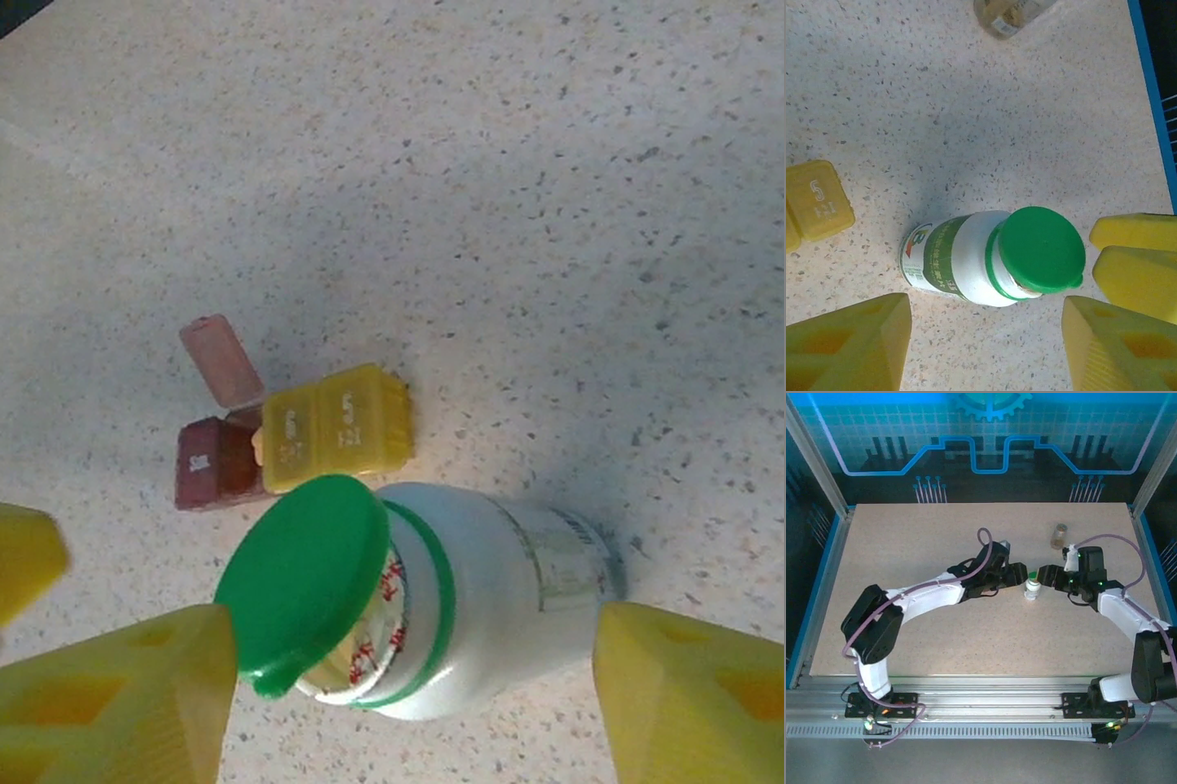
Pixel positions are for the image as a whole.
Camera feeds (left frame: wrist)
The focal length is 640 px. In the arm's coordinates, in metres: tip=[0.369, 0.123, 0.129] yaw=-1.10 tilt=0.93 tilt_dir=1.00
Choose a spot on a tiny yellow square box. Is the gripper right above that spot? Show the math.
Tiny yellow square box: pixel (337, 428)
Spot straight below the gripper: (640, 616)
Offset right in the image ≈ -0.094 m
Offset up in the image ≈ 0.066 m
Image right, in the arm's axes = (cos(yaw), sin(yaw)) = (cos(-1.10), sin(-1.10)) = (0.454, -0.891)
Image up, in the arm's axes = (-sin(yaw), cos(yaw)) = (0.891, 0.454)
Move = offset right × image right + offset up × image up = -0.094 × (0.454, -0.891) + 0.066 × (0.891, 0.454) = (0.016, 0.114) m
New position = tip + move = (0.369, 0.123) + (0.016, 0.114) = (0.385, 0.237) m
Length of the move = √(0.016² + 0.114²) = 0.115 m
Lined up (within 0.02 m)? 0.115 ≥ 0.02, so no
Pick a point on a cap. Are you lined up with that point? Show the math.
Cap: pixel (308, 575)
Spot straight below the gripper: (640, 616)
Offset right in the image ≈ -0.022 m
Offset up in the image ≈ 0.009 m
Image right, in the arm's axes = (cos(yaw), sin(yaw)) = (cos(-1.10), sin(-1.10)) = (0.454, -0.891)
Image up, in the arm's axes = (-sin(yaw), cos(yaw)) = (0.891, 0.454)
Move = offset right × image right + offset up × image up = -0.022 × (0.454, -0.891) + 0.009 × (0.891, 0.454) = (-0.002, 0.024) m
New position = tip + move = (0.369, 0.123) + (-0.002, 0.024) = (0.367, 0.147) m
Length of the move = √((-0.002)² + 0.024²) = 0.024 m
Lined up (within 0.02 m)? 0.024 ≥ 0.02, so no
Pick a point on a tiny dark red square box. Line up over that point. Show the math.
Tiny dark red square box: pixel (214, 466)
Spot straight below the gripper: (640, 616)
Offset right in the image ≈ -0.164 m
Offset up in the image ≈ 0.060 m
Image right, in the arm's axes = (cos(yaw), sin(yaw)) = (cos(-1.10), sin(-1.10)) = (0.454, -0.891)
Image up, in the arm's axes = (-sin(yaw), cos(yaw)) = (0.891, 0.454)
Move = offset right × image right + offset up × image up = -0.164 × (0.454, -0.891) + 0.060 × (0.891, 0.454) = (-0.021, 0.173) m
New position = tip + move = (0.369, 0.123) + (-0.021, 0.173) = (0.348, 0.296) m
Length of the move = √((-0.021)² + 0.173²) = 0.174 m
Lined up before moving (within 0.02 m)? 0.174 ≥ 0.02, so no
